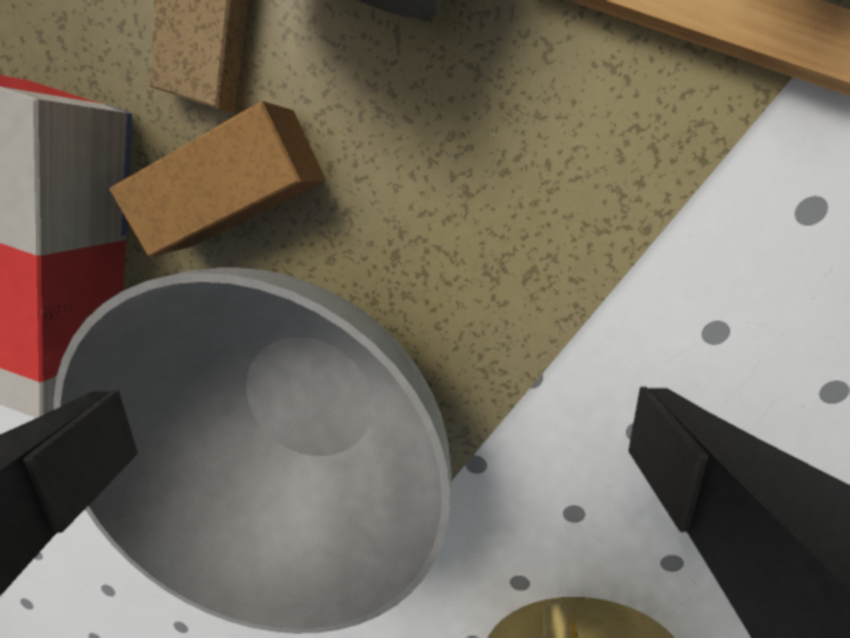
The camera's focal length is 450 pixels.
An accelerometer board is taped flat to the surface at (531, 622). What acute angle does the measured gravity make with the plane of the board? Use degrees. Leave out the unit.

0

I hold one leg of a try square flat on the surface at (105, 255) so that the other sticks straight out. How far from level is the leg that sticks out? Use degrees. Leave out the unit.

0

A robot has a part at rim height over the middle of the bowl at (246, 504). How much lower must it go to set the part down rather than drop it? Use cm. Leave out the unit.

5

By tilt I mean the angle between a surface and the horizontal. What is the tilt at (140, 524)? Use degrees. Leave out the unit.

80

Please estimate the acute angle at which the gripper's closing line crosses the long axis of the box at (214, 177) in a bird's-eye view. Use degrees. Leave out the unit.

23

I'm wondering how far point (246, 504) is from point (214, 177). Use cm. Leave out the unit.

13

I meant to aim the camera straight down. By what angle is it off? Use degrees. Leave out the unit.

20

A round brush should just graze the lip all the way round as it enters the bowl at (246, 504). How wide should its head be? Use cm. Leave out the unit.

12

